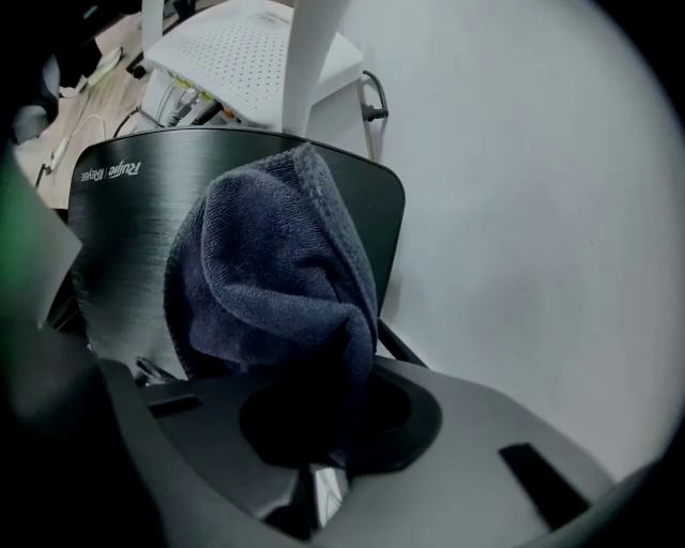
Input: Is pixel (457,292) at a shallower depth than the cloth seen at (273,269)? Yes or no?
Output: no
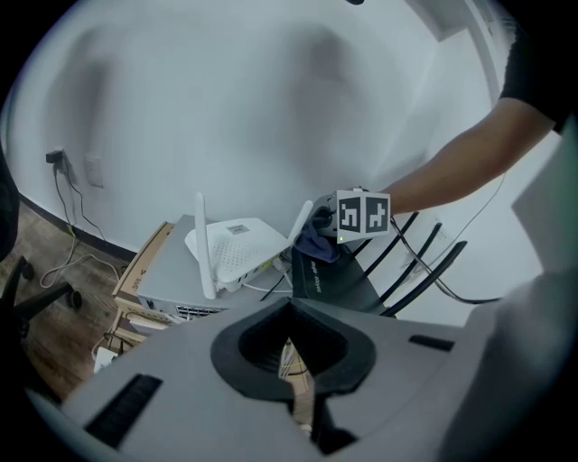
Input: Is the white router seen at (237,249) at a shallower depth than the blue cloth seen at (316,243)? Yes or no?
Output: yes
